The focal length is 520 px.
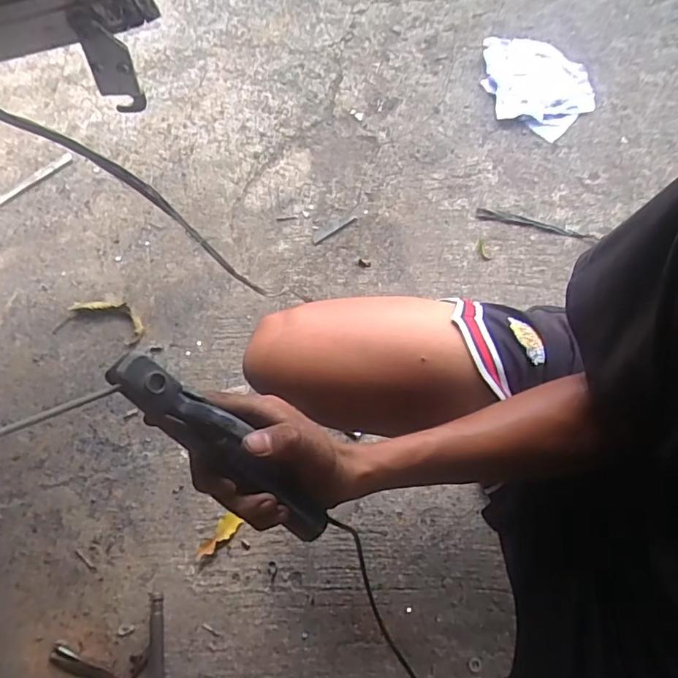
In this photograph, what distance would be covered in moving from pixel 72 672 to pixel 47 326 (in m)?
0.565

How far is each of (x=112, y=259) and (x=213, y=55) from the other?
0.487 meters

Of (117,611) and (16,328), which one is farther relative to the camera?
(16,328)

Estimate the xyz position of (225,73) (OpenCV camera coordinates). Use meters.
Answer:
(-0.235, -0.550, 1.074)

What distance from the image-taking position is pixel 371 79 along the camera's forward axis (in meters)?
1.030

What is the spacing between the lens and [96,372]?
35.95 inches

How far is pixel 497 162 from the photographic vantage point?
921 mm

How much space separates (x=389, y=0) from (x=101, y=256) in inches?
30.90

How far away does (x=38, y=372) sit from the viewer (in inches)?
36.09

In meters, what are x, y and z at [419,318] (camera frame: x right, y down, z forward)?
(0.083, -0.021, 0.532)

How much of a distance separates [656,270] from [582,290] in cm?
7.3

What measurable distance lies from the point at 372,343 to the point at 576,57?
2.578 ft

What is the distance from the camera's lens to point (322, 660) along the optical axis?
0.745 metres

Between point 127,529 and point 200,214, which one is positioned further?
point 200,214

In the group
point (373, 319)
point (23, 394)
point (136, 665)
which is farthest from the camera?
point (23, 394)

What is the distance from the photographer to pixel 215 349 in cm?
90.2

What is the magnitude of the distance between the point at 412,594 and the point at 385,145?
0.768 metres

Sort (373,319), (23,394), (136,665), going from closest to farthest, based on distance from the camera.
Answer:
(373,319) < (136,665) < (23,394)

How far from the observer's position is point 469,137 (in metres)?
0.944

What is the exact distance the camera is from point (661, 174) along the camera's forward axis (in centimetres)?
86.0

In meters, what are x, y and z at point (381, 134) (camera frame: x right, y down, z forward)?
(0.081, -0.387, 0.984)

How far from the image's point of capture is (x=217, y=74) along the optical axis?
42.38 inches

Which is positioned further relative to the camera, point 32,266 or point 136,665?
point 32,266
